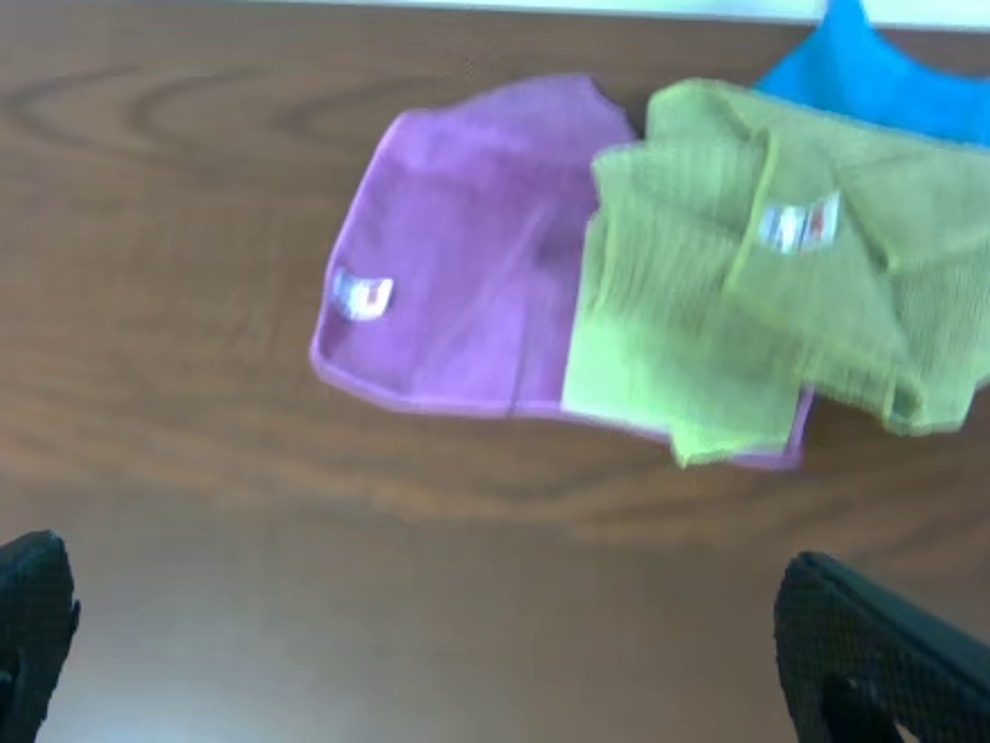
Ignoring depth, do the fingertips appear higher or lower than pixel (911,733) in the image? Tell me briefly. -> The fingertips are higher in the image.
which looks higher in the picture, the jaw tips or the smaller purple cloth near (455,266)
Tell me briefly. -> The smaller purple cloth near (455,266) is higher in the picture.
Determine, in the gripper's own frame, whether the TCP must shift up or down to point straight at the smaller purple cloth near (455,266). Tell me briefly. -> It's down.
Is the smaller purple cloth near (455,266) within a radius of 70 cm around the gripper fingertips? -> yes
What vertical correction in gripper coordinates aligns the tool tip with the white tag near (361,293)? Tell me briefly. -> It's 7.8 cm down in the gripper's frame.
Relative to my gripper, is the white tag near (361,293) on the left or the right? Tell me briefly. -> Should be left.
